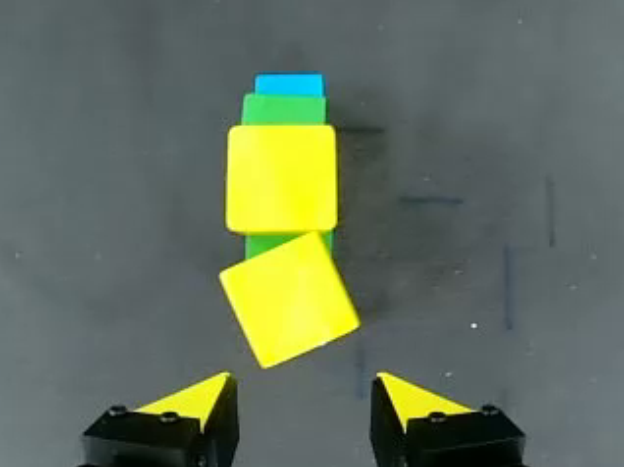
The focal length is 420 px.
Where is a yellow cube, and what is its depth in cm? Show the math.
Position in the image: (287, 293)
Opposite edges: (240, 322), (340, 276)
Apparent size = √((340 − 240)² + (322 − 276)²) = 110 px
Real size ≈ 3.0 cm
Depth = focal length × real size / apparent size = 420 × 3.0 / 110 = 11.5 cm
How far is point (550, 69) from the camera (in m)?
0.219
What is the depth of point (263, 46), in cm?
20.8
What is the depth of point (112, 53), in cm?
20.2
